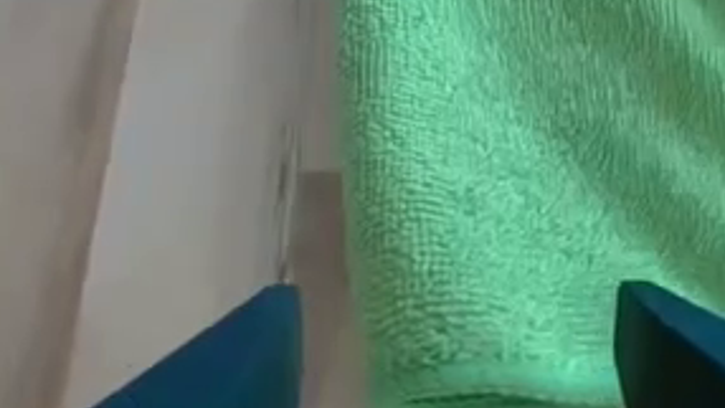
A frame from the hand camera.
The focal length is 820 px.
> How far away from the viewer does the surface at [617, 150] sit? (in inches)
7.2 inches or so.
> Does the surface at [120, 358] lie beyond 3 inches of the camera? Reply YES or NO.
YES.
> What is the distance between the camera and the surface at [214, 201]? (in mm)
Approximately 183 millimetres.
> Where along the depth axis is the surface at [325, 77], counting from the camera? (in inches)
Maybe 7.7 inches.
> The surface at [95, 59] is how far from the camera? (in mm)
201 millimetres from the camera.
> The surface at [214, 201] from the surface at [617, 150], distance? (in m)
About 0.091 metres, straight-line.
